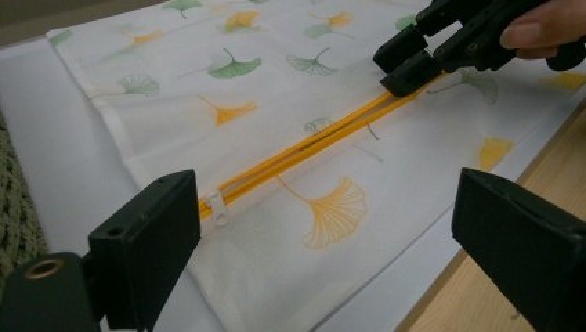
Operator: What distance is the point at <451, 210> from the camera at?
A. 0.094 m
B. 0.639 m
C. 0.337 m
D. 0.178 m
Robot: D. 0.178 m
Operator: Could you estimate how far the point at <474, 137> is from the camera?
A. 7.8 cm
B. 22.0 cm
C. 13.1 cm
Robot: B. 22.0 cm
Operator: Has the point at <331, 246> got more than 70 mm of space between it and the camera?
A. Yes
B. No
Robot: A. Yes
